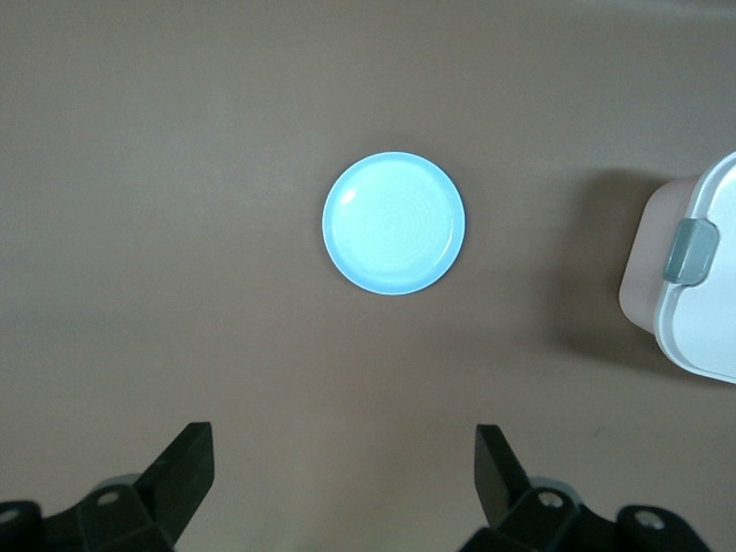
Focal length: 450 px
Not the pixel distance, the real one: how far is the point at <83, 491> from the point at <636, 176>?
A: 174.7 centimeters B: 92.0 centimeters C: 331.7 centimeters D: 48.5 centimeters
B

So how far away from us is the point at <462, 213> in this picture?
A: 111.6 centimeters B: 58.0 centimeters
B

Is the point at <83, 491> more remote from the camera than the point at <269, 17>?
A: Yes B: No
A

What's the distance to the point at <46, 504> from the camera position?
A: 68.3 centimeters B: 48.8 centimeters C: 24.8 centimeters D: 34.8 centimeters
A

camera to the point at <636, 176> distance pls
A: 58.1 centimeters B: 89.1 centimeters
A

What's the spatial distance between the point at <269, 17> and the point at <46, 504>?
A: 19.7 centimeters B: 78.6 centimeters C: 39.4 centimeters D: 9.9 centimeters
B

